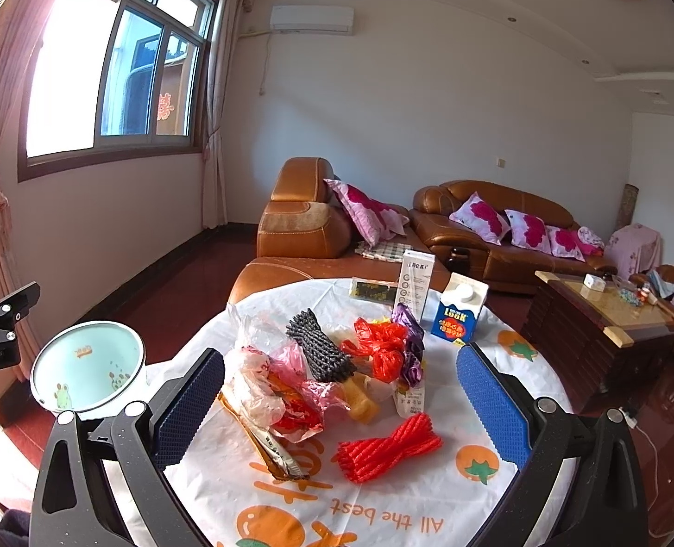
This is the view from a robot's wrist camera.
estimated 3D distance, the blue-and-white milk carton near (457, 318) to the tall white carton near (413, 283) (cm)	9.9
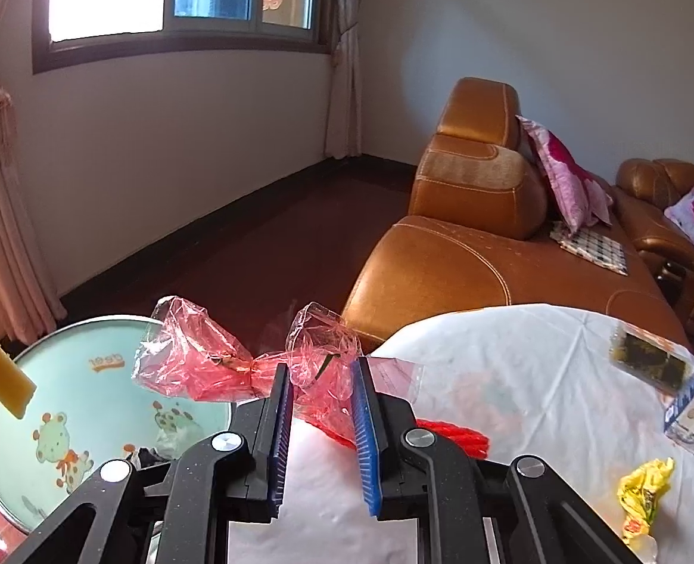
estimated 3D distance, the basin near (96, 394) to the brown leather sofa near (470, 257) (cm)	85.2
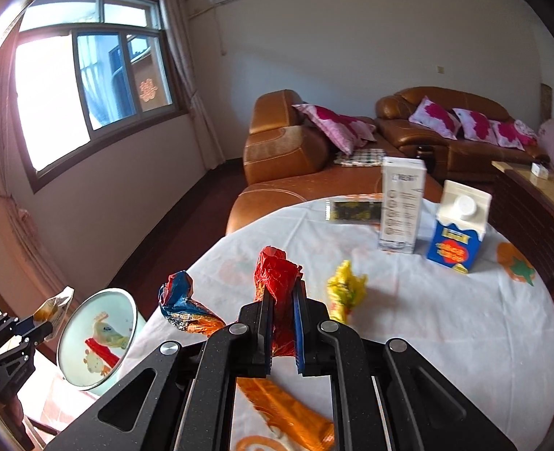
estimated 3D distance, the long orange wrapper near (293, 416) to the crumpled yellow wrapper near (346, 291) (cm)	14.5
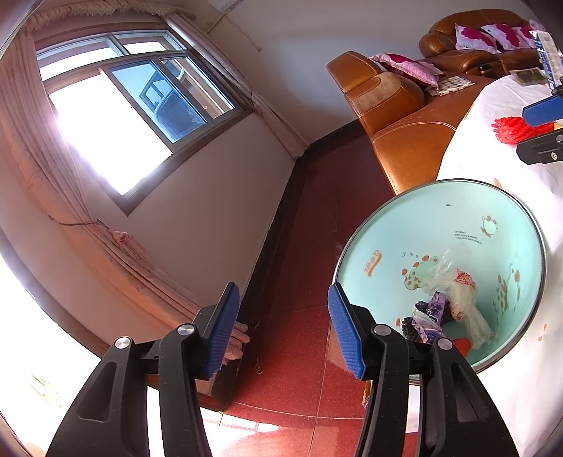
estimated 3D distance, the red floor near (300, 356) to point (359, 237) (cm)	79.5
